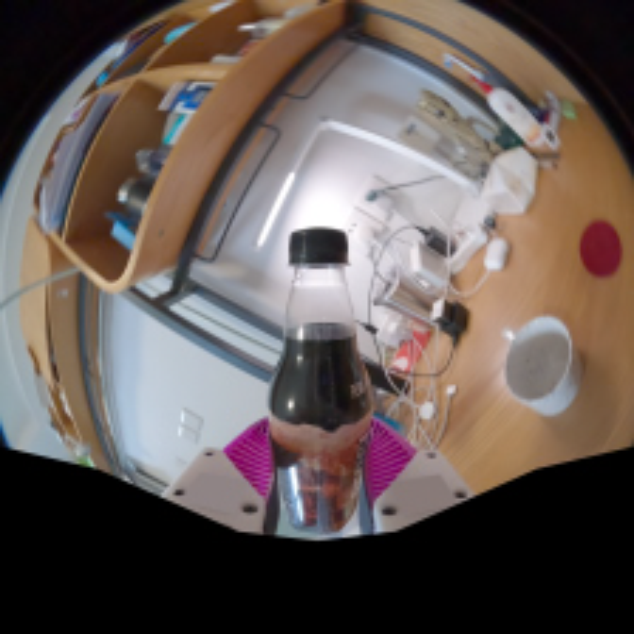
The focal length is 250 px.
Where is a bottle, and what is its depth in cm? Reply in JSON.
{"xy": [321, 392], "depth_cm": 9.7}
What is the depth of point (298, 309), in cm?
10.3
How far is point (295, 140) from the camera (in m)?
0.470
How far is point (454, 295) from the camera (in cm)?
42.7
